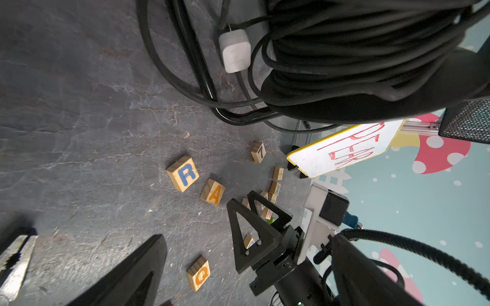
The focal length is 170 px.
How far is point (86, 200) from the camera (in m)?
0.145
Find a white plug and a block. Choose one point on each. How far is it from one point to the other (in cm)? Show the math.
White plug: pixel (235, 47), depth ~ 20.8 cm
Block: pixel (182, 173), depth ~ 20.3 cm
Difference across the image ~ 15.7 cm
Depth difference = 20.8 - 20.3 = 0.5 cm
Straight-line distance = sqrt(difference across the image**2 + depth difference**2) = sqrt(15.7**2 + 0.5**2) = 15.7 cm
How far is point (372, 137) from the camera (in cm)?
44.7
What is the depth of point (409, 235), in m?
0.615
